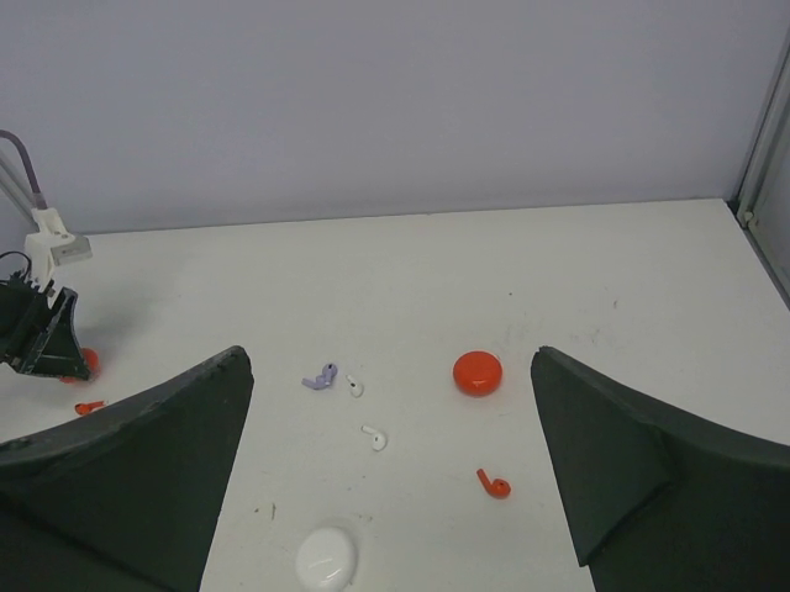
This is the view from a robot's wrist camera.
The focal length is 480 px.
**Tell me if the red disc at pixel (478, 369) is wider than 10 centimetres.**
No.

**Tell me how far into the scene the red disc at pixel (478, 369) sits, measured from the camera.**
479 millimetres.

